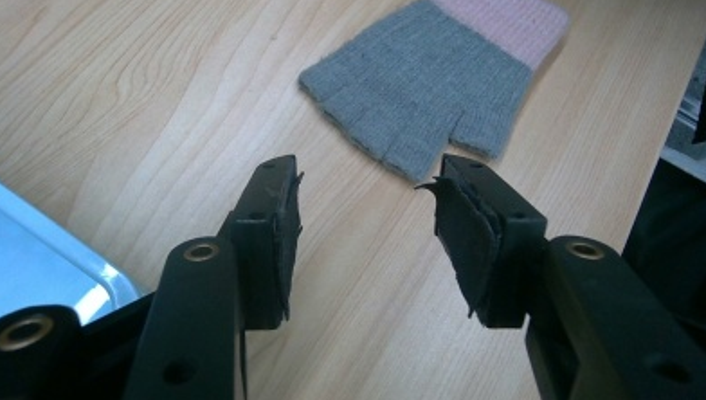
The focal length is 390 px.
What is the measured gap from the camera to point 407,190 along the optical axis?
213mm

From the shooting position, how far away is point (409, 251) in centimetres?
20.1

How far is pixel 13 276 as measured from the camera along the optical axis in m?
0.175

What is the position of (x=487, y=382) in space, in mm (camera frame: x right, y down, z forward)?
(63, 86, 185)

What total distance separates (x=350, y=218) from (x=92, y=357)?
14.6cm

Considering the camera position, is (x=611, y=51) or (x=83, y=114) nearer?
(x=83, y=114)

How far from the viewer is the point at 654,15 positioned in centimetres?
28.1

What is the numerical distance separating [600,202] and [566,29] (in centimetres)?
12.5

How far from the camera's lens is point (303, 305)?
0.186 meters

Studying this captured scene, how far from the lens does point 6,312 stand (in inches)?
6.68

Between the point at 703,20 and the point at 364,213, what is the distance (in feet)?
0.954

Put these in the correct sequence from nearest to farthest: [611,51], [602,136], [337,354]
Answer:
[337,354] < [602,136] < [611,51]

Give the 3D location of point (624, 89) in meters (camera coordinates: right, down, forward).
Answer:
(0.175, -0.072, 0.254)

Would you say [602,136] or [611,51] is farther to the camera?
[611,51]

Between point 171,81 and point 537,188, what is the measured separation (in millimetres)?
216

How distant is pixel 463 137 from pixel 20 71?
253 millimetres

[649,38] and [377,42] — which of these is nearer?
[377,42]

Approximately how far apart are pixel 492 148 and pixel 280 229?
177 millimetres

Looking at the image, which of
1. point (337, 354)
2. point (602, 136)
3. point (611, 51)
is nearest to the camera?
point (337, 354)

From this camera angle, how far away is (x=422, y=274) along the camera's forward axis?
0.198 meters

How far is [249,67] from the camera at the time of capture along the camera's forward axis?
228mm

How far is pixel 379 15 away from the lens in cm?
25.3

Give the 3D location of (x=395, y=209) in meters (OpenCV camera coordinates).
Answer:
(0.022, 0.005, 0.208)
